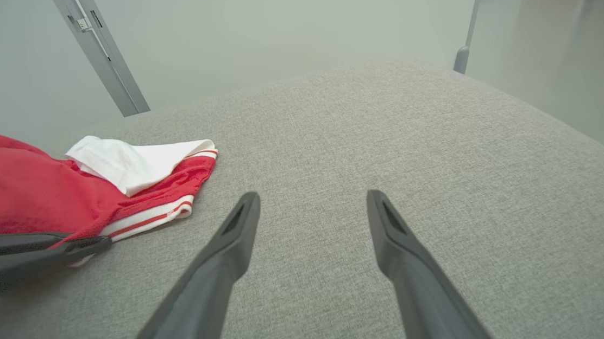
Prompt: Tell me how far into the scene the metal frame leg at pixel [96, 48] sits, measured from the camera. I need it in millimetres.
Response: 605 millimeters.

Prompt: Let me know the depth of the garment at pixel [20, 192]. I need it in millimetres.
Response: 194 millimeters.

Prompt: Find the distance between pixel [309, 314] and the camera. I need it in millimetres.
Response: 158 millimeters.

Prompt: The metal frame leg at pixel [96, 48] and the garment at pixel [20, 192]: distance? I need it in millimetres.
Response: 569 millimeters.

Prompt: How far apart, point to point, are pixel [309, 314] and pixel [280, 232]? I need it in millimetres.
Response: 61 millimeters.

